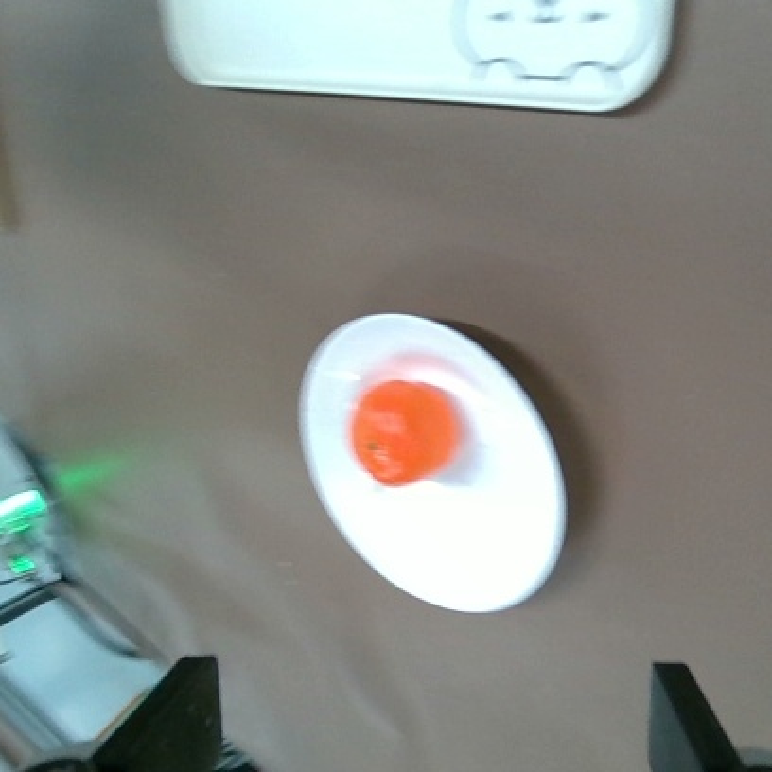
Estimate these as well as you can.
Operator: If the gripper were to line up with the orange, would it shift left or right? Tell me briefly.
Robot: That's left.
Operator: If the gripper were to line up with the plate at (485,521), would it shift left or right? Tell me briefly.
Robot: That's right.
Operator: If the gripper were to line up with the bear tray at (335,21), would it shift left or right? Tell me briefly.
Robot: That's left.
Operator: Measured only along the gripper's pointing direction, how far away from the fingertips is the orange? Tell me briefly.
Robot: 317 mm more.
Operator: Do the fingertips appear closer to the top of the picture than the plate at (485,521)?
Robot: No.
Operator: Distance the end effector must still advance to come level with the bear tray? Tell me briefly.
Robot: It's 329 mm.
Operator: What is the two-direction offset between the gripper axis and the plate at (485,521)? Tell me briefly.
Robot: The gripper should go 11 mm right and 61 mm down.
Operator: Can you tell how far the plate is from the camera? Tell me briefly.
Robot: Estimated at 529 mm.
